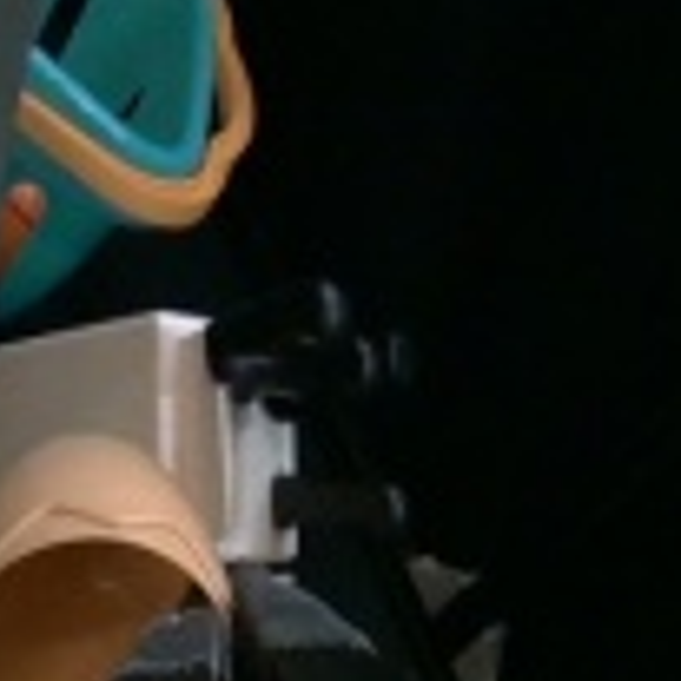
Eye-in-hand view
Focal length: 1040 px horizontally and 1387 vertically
**Find the difference in distance from the camera, pixel column 314, row 23 versus pixel column 598, row 201.**
12.8 centimeters

**Depth ordering question: pixel column 591, row 208 in front of pixel column 347, row 499 relative to the camera?**
No

**Distance from pixel column 644, row 657 to pixel column 664, row 314?**
18.3 centimeters

